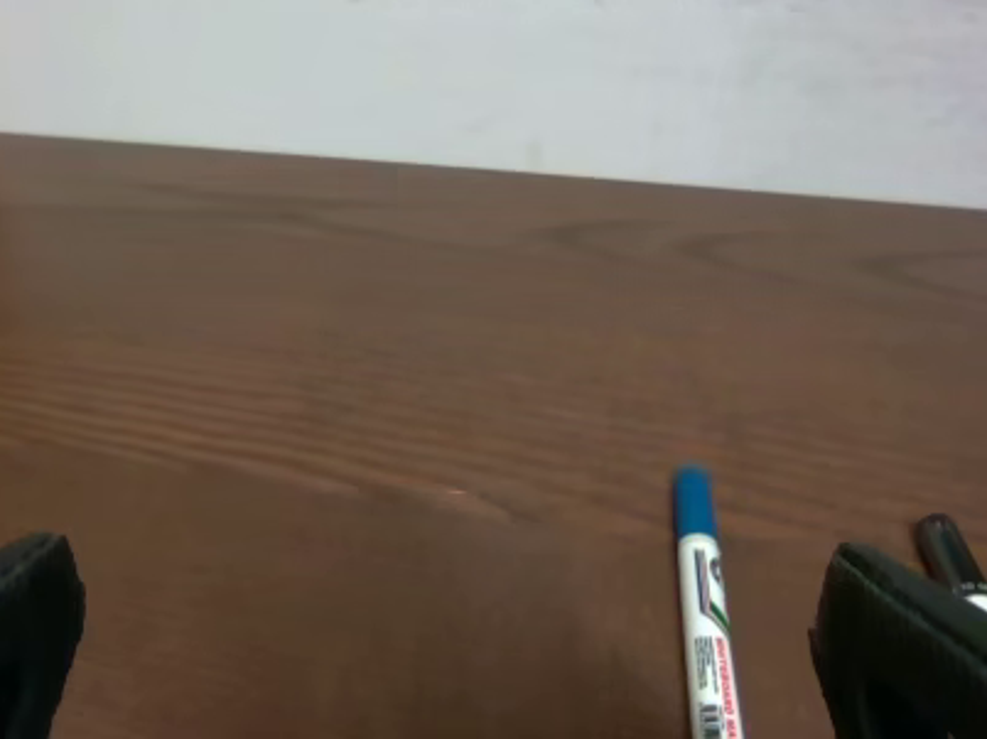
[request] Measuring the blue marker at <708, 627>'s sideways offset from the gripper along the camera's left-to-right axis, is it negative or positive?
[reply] positive
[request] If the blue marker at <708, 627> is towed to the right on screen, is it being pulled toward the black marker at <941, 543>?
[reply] yes
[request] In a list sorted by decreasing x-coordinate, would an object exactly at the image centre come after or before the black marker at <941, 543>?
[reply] after
